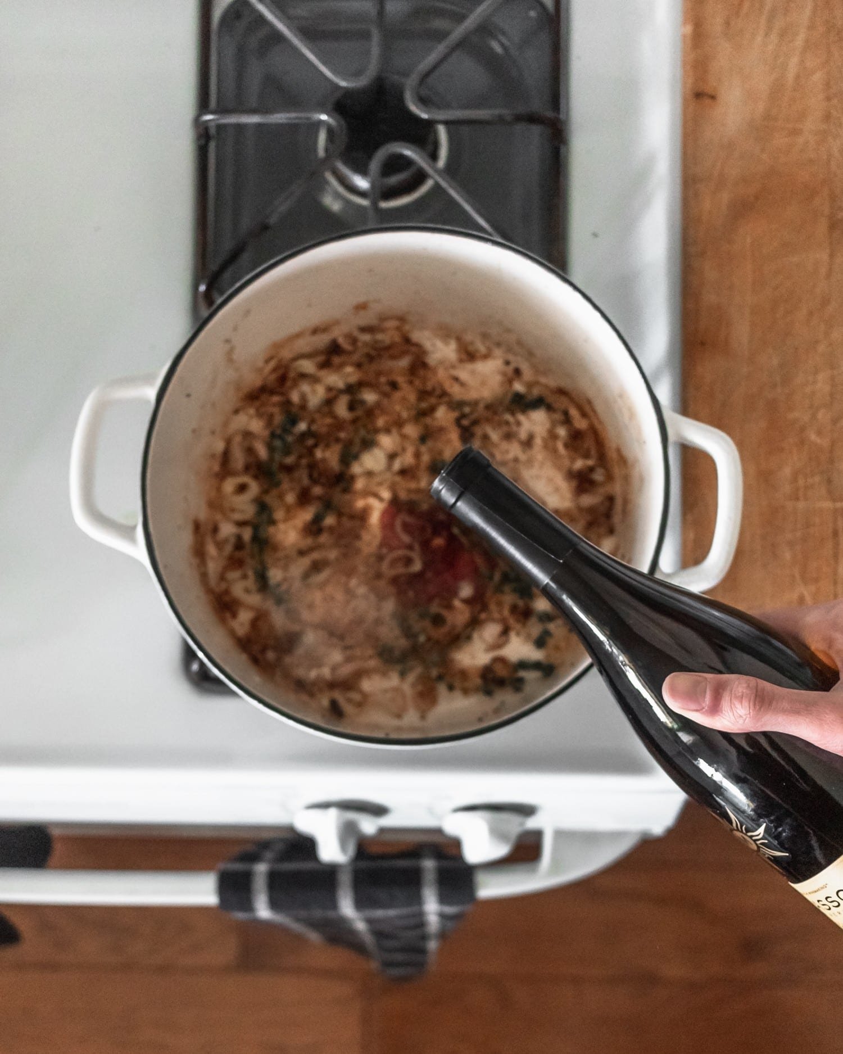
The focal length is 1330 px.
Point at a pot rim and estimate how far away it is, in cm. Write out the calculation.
Position in the image: (144, 489)
Opposite edges: (300, 725), (465, 232)
Size in pixels = √((465 − 300)² + (725 − 232)²) = 520 px
Physical size ≈ 24.7 cm
Depth = focal length × physical size ÷ size in pixels = 1330 × 24.7 ÷ 520 = 63.2 cm
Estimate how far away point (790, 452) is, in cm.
69.4
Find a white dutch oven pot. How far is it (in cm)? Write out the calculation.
Position in the image: (418, 296)
Opposite edges: (71, 465), (714, 428)
Size in pixels = √((714 − 71)² + (465 − 428)²) = 644 px
Physical size ≈ 33.5 cm
Depth = focal length × physical size ÷ size in pixels = 1330 × 33.5 ÷ 644 = 69.2 cm
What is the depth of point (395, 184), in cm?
74.0
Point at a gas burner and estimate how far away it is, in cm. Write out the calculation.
Position in the image: (375, 133)
Opposite edges: (365, 85), (400, 204)
Size in pixels = √((400 − 365)² + (204 − 85)²) = 124 px
Physical size ≈ 6.9 cm
Depth = focal length × physical size ÷ size in pixels = 1330 × 6.9 ÷ 124 = 74.0 cm
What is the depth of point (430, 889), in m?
0.792
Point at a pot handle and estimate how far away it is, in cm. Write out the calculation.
Position in the image: (90, 462)
Opposite edges: (100, 539), (109, 381)
Size in pixels = √((109 − 100)² + (539 − 381)²) = 158 px
Physical size ≈ 7.7 cm
Depth = focal length × physical size ÷ size in pixels = 1330 × 7.7 ÷ 158 = 64.8 cm
